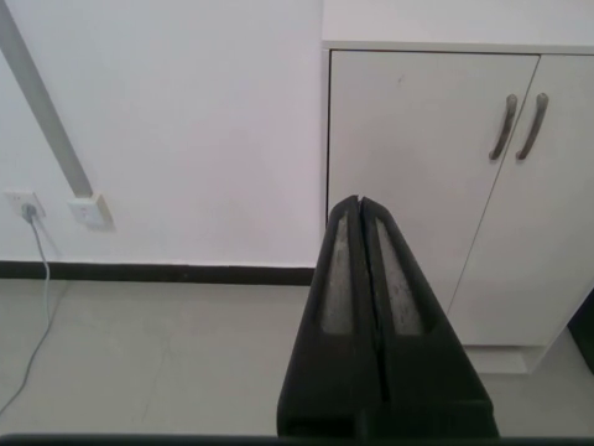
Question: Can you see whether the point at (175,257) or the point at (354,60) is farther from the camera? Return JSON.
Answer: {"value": "point at (175,257)"}

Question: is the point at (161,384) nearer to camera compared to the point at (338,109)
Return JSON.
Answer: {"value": false}

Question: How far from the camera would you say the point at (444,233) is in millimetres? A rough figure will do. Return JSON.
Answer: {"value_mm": 600}

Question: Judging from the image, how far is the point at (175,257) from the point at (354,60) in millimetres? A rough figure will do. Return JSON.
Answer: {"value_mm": 776}

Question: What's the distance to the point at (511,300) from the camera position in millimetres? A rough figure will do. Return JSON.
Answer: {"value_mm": 704}

